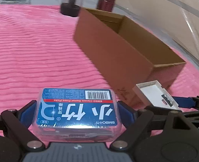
How far does the camera sit from the white tray at (x=153, y=93)? Roughly 22.7 cm.
How far does the camera sit from the spot at (x=18, y=8)? Roughly 61.7 cm.
How far does the camera sit from the maroon canister at (x=106, y=1)? Roughly 82.6 cm.
